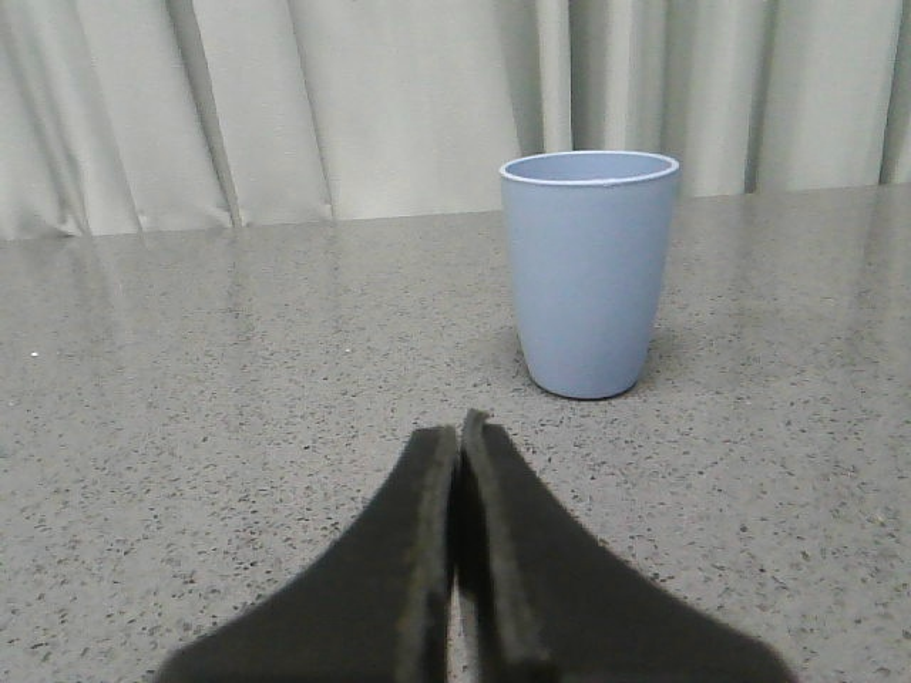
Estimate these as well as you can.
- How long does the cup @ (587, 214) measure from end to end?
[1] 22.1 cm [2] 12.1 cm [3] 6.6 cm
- 2
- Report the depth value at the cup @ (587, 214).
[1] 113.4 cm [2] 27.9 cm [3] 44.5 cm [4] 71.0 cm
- 2
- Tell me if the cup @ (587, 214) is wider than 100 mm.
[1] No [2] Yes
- 1
